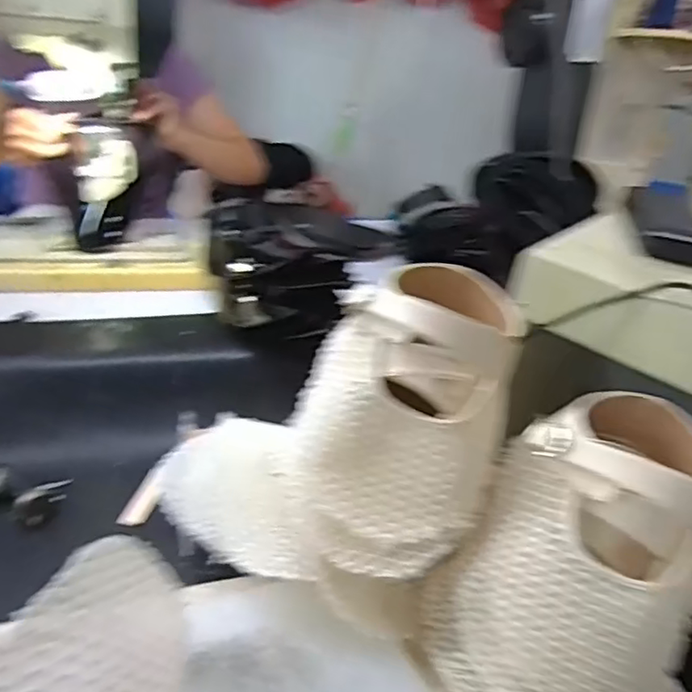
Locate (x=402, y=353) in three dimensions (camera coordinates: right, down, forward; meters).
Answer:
(0.041, 0.006, 0.490)

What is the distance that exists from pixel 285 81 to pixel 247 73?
156 millimetres

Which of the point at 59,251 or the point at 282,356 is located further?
the point at 59,251

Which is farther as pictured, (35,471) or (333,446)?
(35,471)

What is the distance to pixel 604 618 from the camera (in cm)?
45.5

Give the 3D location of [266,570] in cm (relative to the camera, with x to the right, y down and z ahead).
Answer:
(-6.5, 17.9, 48.6)

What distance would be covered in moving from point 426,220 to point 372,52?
5.335 feet

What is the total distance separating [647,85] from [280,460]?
3.112 feet

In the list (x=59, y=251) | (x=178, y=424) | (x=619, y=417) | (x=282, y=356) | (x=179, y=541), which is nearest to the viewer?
(x=619, y=417)

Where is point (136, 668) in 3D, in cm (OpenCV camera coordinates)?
(-11.0, 17.0, 31.3)

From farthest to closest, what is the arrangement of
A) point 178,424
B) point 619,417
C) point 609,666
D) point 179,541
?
point 178,424 → point 179,541 → point 619,417 → point 609,666

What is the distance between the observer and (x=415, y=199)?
1193 millimetres

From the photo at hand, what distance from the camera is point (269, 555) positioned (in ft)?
1.61

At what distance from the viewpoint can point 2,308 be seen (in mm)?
794

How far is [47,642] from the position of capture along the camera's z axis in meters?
0.27

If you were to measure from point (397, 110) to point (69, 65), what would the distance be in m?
1.93

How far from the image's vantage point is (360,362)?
0.49 meters

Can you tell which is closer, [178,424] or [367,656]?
[367,656]

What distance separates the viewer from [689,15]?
1.03m

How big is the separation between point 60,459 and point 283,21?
6.758ft

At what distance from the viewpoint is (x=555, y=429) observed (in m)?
0.48

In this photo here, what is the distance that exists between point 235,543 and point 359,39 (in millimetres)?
2308

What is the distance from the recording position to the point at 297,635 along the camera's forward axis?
1.535 ft
